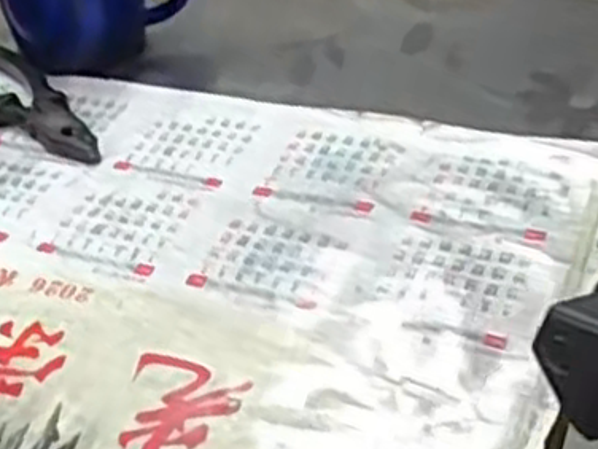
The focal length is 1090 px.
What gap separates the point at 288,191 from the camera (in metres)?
0.533

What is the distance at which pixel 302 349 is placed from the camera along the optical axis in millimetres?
443

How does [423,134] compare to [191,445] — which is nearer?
[191,445]

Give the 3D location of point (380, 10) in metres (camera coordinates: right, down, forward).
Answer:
(0.051, -0.133, 0.677)

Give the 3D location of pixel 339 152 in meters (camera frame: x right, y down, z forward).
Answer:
(0.020, -0.036, 0.549)

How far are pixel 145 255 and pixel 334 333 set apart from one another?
10.5cm

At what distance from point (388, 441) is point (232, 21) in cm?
34.3

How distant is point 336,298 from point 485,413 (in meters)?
0.090

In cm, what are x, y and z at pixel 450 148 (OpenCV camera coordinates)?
(7.4, -3.7, 53.8)

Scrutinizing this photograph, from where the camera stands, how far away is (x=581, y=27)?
63.4cm

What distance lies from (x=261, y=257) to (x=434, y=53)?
0.192 metres

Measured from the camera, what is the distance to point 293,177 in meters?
0.540

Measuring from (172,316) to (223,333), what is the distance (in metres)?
0.026

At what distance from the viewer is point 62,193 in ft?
1.782

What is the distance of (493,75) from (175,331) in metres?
0.244

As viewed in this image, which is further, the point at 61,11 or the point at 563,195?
the point at 61,11

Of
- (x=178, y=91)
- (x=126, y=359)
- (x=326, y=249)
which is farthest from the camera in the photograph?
(x=178, y=91)

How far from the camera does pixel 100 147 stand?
574mm

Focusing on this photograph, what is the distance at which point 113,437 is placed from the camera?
16.38 inches

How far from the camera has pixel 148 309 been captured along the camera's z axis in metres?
0.472

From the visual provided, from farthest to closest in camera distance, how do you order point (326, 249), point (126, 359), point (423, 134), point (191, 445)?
point (423, 134) → point (326, 249) → point (126, 359) → point (191, 445)

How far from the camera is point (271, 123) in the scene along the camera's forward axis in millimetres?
576
